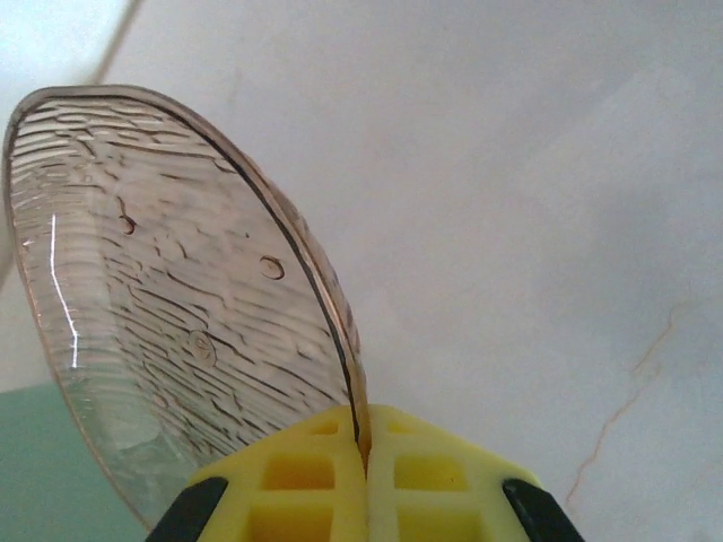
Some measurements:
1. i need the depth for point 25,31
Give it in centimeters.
30.3 cm.
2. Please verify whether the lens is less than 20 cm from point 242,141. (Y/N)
N.
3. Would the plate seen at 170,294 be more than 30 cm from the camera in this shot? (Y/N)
N.
